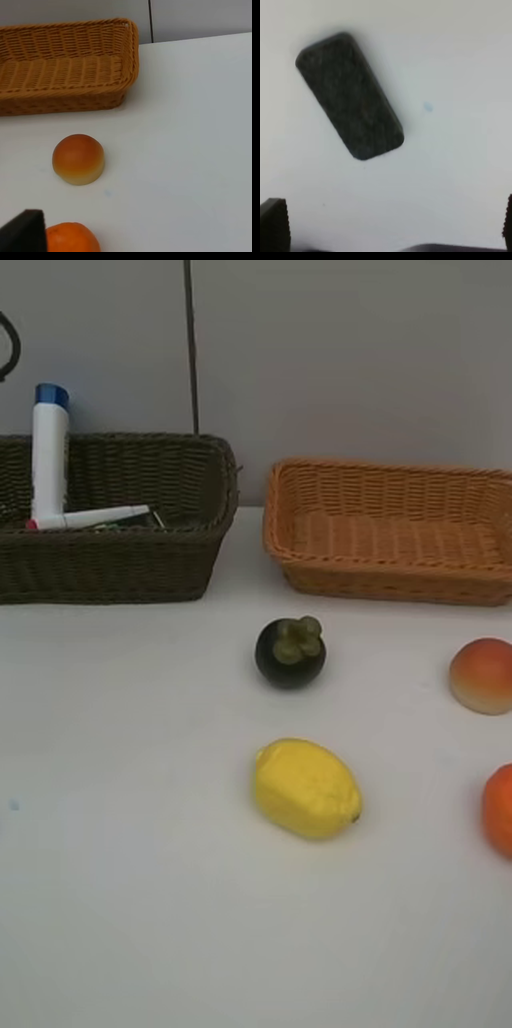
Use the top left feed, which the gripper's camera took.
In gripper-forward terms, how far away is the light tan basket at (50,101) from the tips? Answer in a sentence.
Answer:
In the pointing direction, the distance still to close between the jaws and the light tan basket at (50,101) is 15.6 inches.
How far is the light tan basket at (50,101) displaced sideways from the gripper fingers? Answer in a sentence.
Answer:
The lateral shift required before the jaws line up with the light tan basket at (50,101) is 6.3 inches to the left.
